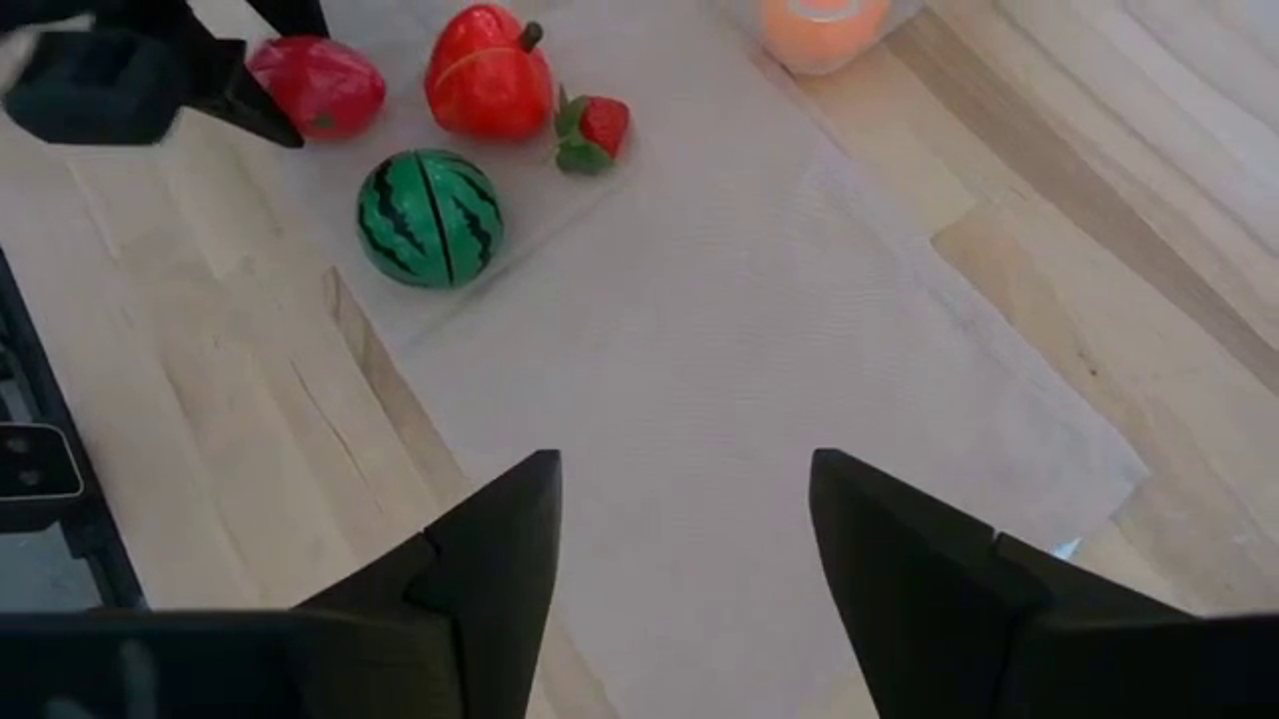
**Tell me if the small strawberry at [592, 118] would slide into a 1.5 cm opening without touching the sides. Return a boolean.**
False

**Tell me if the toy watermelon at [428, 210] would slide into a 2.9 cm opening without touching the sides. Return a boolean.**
False

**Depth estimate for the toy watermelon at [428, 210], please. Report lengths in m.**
0.266 m.

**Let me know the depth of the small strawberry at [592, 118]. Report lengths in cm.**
29.4 cm.

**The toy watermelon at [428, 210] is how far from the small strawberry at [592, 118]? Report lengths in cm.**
8.6 cm.

